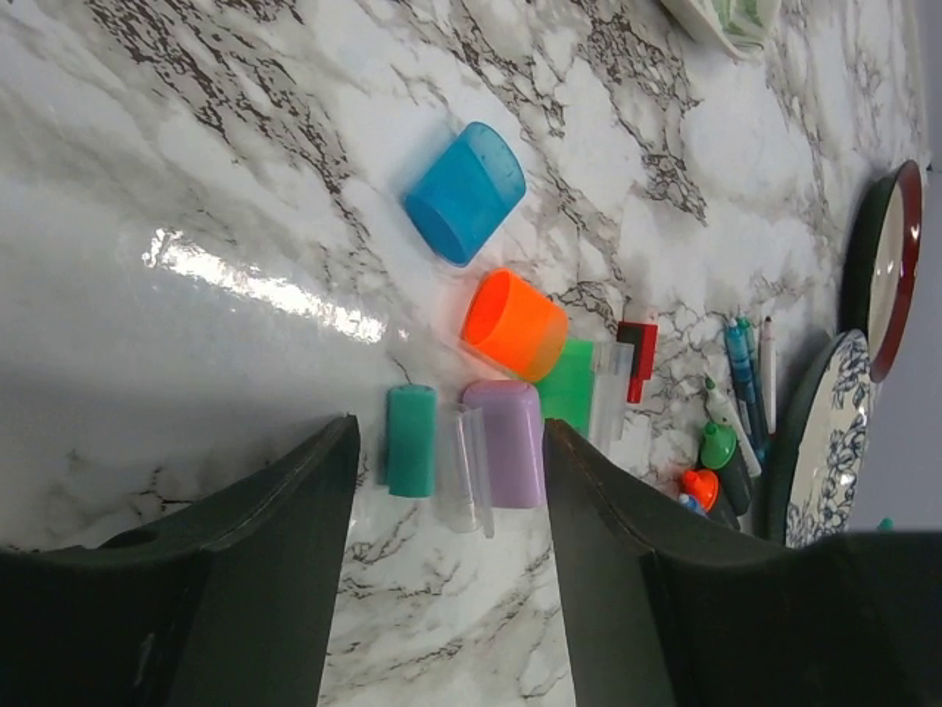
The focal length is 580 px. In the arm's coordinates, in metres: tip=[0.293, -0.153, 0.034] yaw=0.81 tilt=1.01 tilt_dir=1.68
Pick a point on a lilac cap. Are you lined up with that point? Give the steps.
Lilac cap: at (508, 404)
Spot straight below the gripper: (422, 425)
Error right in the picture ≈ 0.028 m
Error up in the picture ≈ 0.003 m
Picture right, in the arm's axes = (cos(yaw), sin(yaw)) = (cos(0.81), sin(0.81)) = (0.689, 0.724)
Picture up, in the arm's axes = (-sin(yaw), cos(yaw)) = (-0.724, 0.689)
Move = error right × picture right + error up × picture up = 0.028 × (0.689, 0.724) + 0.003 × (-0.724, 0.689) = (0.017, 0.022) m
Goal = tip + move = (0.293, -0.153) + (0.017, 0.022) = (0.310, -0.131) m
Length of the move = √(0.017² + 0.022²) = 0.028 m
Lined up (within 0.02 m)? 0.028 ≥ 0.02, so no
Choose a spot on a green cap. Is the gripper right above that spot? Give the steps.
Green cap: at (564, 391)
Spot straight below the gripper: (422, 425)
Error right in the picture ≈ 0.060 m
Error up in the picture ≈ 0.001 m
Picture right, in the arm's axes = (cos(yaw), sin(yaw)) = (cos(0.81), sin(0.81)) = (0.689, 0.724)
Picture up, in the arm's axes = (-sin(yaw), cos(yaw)) = (-0.724, 0.689)
Move = error right × picture right + error up × picture up = 0.060 × (0.689, 0.724) + 0.001 × (-0.724, 0.689) = (0.041, 0.044) m
Goal = tip + move = (0.293, -0.153) + (0.041, 0.044) = (0.334, -0.109) m
Length of the move = √(0.041² + 0.044²) = 0.060 m
Lined up (within 0.02 m)? 0.060 ≥ 0.02, so no
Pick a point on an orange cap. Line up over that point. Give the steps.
Orange cap: at (515, 324)
Spot straight below the gripper: (422, 425)
Error right in the picture ≈ 0.034 m
Error up in the picture ≈ 0.025 m
Picture right, in the arm's axes = (cos(yaw), sin(yaw)) = (cos(0.81), sin(0.81)) = (0.689, 0.724)
Picture up, in the arm's axes = (-sin(yaw), cos(yaw)) = (-0.724, 0.689)
Move = error right × picture right + error up × picture up = 0.034 × (0.689, 0.724) + 0.025 × (-0.724, 0.689) = (0.005, 0.042) m
Goal = tip + move = (0.293, -0.153) + (0.005, 0.042) = (0.298, -0.111) m
Length of the move = √(0.005² + 0.042²) = 0.042 m
Lined up before moving (within 0.02 m)? 0.042 ≥ 0.02, so no
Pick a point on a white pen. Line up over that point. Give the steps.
White pen: at (767, 345)
Spot straight below the gripper: (422, 425)
Error right in the picture ≈ 0.284 m
Error up in the picture ≈ -0.008 m (measured in the arm's xy plane; from this camera angle, the point appears above the landing spot)
Picture right, in the arm's axes = (cos(yaw), sin(yaw)) = (cos(0.81), sin(0.81)) = (0.689, 0.724)
Picture up, in the arm's axes = (-sin(yaw), cos(yaw)) = (-0.724, 0.689)
Move = error right × picture right + error up × picture up = 0.284 × (0.689, 0.724) + (-0.008) × (-0.724, 0.689) = (0.201, 0.200) m
Goal = tip + move = (0.293, -0.153) + (0.201, 0.200) = (0.494, 0.047) m
Length of the move = √(0.201² + 0.200²) = 0.284 m
Lined up before moving (within 0.02 m)? 0.284 ≥ 0.02, so no
